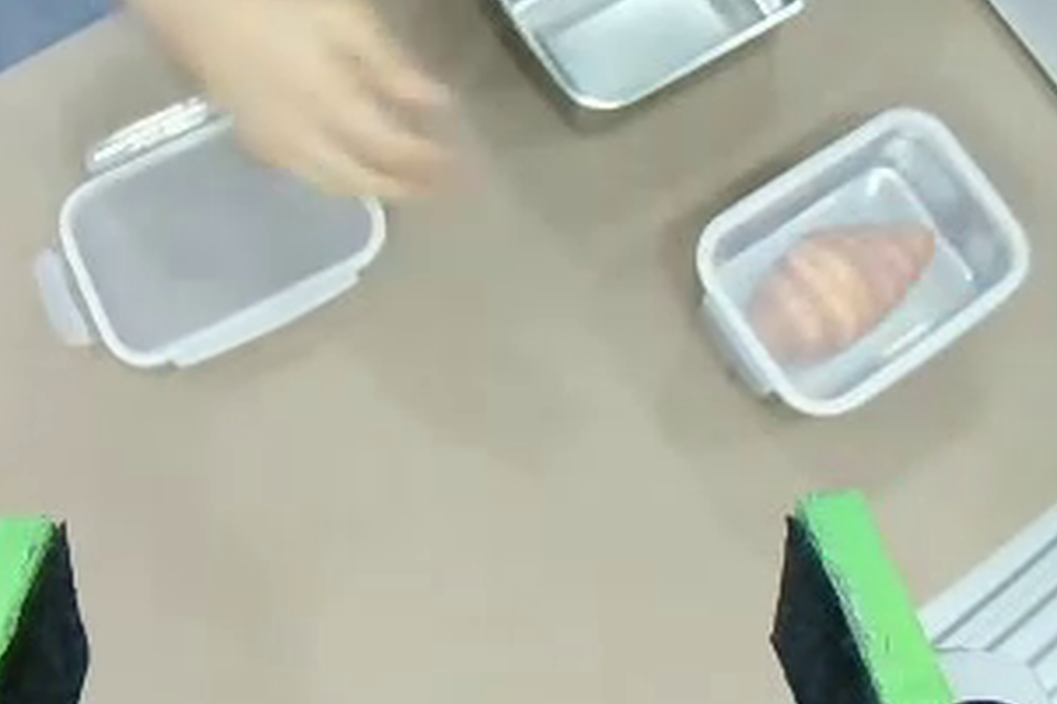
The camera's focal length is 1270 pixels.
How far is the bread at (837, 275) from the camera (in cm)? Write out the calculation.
Physical size ≈ 6.9 cm
Edge pixels: (806, 239), (879, 324)
Apparent size = sqrt((879 - 806)^2 + (324 - 239)^2) = 112 px
Distance = focal length * physical size / apparent size = 1270 * 6.9 / 112 = 78.2 cm
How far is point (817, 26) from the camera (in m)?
0.836
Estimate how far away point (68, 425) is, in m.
0.731
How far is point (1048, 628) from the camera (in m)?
0.809
